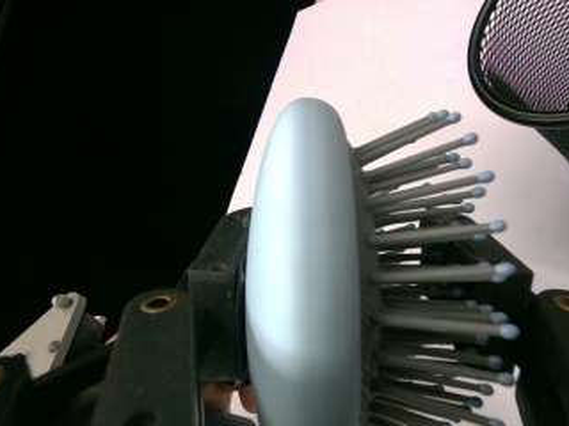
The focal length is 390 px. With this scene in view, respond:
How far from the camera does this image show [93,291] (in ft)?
3.613

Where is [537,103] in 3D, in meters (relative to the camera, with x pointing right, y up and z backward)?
(0.129, 0.056, -0.187)

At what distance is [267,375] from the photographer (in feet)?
0.202

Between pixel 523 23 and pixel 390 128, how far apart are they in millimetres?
165

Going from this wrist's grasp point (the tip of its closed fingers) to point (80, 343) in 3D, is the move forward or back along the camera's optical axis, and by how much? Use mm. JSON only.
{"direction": "forward", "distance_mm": 47}

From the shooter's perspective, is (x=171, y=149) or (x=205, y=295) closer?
(x=205, y=295)

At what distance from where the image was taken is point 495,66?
6.36 inches

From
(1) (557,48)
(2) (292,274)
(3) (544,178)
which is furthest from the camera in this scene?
(3) (544,178)

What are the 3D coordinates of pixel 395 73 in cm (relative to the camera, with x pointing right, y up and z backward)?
(10.0, 12.6, -34.2)

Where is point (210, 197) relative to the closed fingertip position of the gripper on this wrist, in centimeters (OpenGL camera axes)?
(-24.6, 5.4, -112.1)

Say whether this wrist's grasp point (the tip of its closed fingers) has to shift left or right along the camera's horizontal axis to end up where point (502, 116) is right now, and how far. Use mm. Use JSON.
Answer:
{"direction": "right", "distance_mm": 66}

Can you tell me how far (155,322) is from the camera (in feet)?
0.214

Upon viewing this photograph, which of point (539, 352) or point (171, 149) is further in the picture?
point (171, 149)

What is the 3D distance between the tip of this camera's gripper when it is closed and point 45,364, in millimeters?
112

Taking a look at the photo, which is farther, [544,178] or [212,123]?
[212,123]

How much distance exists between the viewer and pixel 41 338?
14.4 centimetres

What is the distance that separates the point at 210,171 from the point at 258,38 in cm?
45.4

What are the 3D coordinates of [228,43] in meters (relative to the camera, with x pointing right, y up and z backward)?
(-0.169, 0.517, -1.185)

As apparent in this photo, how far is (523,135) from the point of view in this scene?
0.750 ft

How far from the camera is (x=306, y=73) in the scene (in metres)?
0.475

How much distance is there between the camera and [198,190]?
3.962 ft

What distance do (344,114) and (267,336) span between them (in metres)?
0.356

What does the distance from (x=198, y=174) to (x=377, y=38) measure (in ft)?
2.934

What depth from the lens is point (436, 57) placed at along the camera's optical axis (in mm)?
306

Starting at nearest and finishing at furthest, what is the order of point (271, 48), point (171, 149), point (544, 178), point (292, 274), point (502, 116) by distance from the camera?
point (292, 274) → point (502, 116) → point (544, 178) → point (171, 149) → point (271, 48)

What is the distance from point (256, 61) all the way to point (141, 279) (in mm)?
764

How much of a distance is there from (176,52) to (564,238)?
3.672 feet
